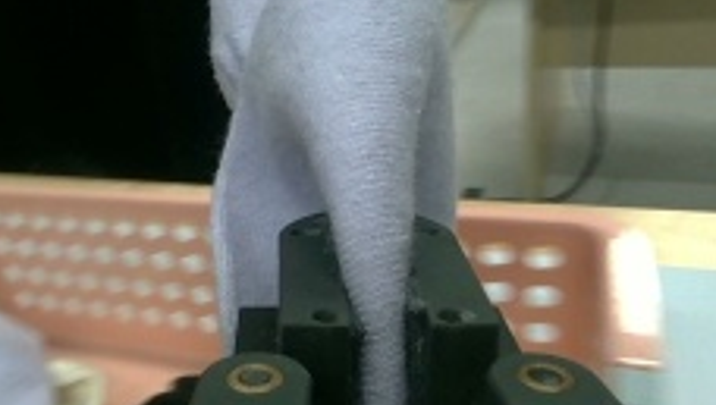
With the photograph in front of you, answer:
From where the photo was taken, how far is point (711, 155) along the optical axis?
5.675ft

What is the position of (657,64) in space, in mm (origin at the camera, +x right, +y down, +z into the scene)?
(567, -261, 1354)

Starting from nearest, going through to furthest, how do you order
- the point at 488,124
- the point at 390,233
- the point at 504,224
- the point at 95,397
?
1. the point at 390,233
2. the point at 504,224
3. the point at 95,397
4. the point at 488,124

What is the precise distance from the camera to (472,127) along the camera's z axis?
1.997 metres

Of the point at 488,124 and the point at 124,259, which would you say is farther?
the point at 488,124

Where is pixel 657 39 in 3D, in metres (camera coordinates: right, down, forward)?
(0.555, -0.302, 1.329)

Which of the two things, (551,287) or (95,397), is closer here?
(551,287)

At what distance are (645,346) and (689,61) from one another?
1.323 m

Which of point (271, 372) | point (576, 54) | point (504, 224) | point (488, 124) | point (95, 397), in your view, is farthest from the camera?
point (488, 124)

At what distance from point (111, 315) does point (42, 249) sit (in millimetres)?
43

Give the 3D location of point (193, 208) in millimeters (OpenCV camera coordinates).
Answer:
(-63, 2, 259)

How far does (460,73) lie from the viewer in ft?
7.719

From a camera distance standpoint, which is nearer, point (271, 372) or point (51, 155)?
point (271, 372)

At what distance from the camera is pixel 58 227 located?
11.30 inches

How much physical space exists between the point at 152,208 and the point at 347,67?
18.4cm

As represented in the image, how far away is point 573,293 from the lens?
225 mm

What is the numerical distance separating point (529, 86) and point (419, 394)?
4.799 ft

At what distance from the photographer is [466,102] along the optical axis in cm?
214.7

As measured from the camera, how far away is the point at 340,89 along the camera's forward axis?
0.327 ft

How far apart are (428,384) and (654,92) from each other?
2201 mm

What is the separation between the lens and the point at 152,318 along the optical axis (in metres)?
0.295

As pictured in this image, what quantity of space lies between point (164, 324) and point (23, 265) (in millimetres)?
75

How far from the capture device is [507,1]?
2.962 metres
